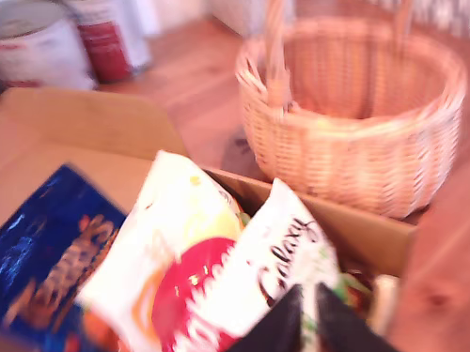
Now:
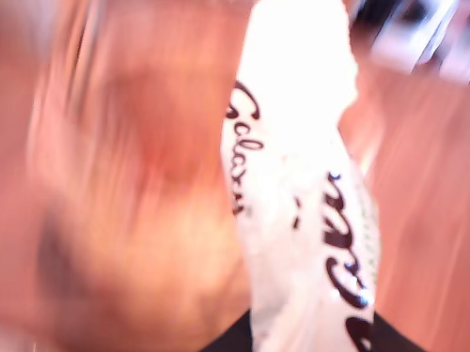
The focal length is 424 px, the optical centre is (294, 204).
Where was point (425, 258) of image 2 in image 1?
out of view
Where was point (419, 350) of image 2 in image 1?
on the gripper
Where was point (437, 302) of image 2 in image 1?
out of view
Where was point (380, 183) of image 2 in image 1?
out of view
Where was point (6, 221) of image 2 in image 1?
[208, 142]
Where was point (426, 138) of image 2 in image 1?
out of view
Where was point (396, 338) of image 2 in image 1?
on the gripper
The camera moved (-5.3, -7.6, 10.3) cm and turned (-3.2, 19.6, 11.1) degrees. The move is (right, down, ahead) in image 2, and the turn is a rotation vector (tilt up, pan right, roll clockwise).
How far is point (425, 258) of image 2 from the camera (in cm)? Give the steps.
Same point in image 1: out of view, so can't triangulate
Estimated depth ≈ 35.9 cm
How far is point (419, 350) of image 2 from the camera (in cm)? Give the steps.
Same point in image 1: it moves with the camera, so can't triangulate
Estimated depth ≈ 8.9 cm
